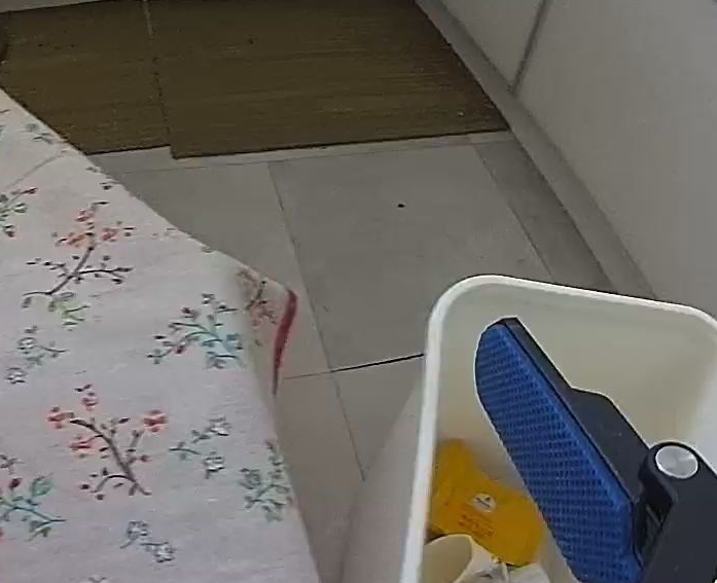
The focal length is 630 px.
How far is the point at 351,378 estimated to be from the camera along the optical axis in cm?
60.9

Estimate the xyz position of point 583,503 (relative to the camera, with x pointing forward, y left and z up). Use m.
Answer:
(0.082, -0.032, -0.031)

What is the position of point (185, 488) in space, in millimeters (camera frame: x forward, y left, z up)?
(262, 71, -89)

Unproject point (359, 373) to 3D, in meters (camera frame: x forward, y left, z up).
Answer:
(0.614, -0.003, -0.080)

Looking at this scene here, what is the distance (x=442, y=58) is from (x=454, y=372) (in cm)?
70.0

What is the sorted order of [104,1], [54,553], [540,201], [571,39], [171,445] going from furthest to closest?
[104,1] → [540,201] → [571,39] → [171,445] → [54,553]

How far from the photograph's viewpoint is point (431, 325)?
0.337 meters

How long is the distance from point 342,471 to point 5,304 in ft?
1.132

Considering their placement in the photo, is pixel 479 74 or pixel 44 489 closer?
pixel 44 489

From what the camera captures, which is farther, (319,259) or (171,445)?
(319,259)

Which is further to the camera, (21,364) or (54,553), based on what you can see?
(21,364)

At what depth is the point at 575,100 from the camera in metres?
0.678

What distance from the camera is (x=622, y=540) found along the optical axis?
7.2 centimetres

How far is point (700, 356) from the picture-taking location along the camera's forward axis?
0.381m

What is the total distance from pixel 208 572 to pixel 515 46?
723 millimetres

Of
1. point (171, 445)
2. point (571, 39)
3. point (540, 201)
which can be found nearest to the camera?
point (171, 445)

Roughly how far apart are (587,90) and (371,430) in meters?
0.425

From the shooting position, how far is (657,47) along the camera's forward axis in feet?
1.770

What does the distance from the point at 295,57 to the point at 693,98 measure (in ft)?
1.938

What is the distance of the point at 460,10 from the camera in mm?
862

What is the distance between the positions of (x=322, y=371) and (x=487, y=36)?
0.517 metres

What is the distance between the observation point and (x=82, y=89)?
0.769 meters

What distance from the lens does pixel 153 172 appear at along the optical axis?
71.1 cm
